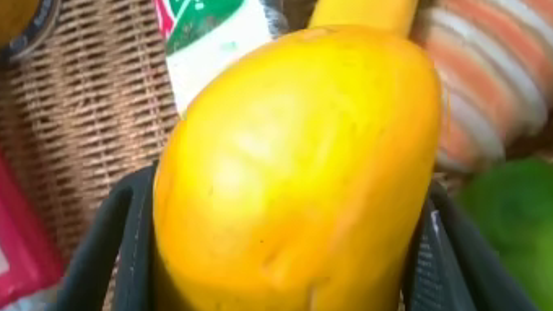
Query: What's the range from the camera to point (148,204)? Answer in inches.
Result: Along the camera's viewing axis, point (148,204) is 5 in out.
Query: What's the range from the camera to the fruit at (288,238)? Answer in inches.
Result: Along the camera's viewing axis, the fruit at (288,238) is 4 in out.
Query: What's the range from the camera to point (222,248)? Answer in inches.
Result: Along the camera's viewing axis, point (222,248) is 4 in out.
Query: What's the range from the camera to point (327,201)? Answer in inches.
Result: Along the camera's viewing axis, point (327,201) is 4 in out.
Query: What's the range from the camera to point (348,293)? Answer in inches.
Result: Along the camera's viewing axis, point (348,293) is 4 in out.
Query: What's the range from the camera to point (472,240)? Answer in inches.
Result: Along the camera's viewing axis, point (472,240) is 4 in out.
